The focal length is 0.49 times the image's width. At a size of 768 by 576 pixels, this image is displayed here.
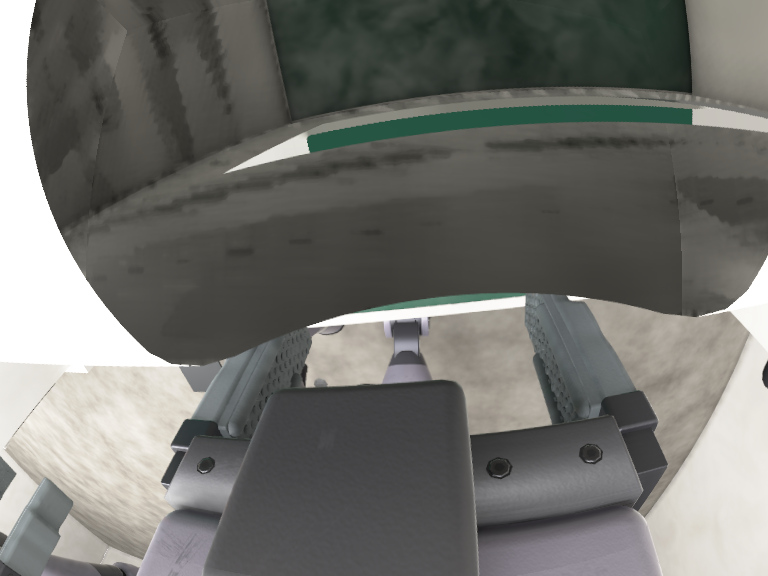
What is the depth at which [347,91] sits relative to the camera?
0.256 m

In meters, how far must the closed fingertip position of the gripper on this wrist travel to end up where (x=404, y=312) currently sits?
0.195

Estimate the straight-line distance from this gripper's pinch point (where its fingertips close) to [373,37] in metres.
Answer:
0.204

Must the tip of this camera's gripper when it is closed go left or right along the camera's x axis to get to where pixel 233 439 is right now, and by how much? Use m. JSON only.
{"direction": "left", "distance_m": 0.046}

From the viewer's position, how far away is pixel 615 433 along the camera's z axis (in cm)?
6.0

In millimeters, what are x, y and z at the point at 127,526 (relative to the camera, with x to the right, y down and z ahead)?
(-3399, 3161, 3519)

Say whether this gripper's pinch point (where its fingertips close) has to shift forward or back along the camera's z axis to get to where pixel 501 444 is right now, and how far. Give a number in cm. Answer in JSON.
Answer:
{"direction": "back", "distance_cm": 9.2}

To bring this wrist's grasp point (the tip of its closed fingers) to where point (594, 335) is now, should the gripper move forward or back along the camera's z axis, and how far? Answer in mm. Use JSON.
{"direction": "back", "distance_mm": 58}

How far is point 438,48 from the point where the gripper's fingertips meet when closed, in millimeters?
198

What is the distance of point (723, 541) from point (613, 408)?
2667 millimetres

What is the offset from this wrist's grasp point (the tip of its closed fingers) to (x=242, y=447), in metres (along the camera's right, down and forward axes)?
(-0.043, 0.027, -0.083)

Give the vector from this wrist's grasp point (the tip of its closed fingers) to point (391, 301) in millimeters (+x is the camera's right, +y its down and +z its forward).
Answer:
(-11, -7, -137)

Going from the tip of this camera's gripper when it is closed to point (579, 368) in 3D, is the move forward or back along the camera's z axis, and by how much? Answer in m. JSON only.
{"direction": "back", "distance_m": 0.067}

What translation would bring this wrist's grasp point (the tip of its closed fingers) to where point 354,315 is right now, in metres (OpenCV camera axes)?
(-0.040, 0.018, 0.201)

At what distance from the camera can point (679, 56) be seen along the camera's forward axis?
8.01 inches

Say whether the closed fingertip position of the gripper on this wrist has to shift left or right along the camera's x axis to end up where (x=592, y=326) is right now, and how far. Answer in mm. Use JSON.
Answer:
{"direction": "right", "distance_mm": 52}

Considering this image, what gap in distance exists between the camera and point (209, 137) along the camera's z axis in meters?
0.161

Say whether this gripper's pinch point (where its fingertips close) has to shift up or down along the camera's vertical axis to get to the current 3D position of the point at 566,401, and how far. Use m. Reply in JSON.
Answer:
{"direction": "down", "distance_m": 0.025}

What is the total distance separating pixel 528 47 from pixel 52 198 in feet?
0.954

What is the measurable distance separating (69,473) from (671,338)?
549.9 centimetres
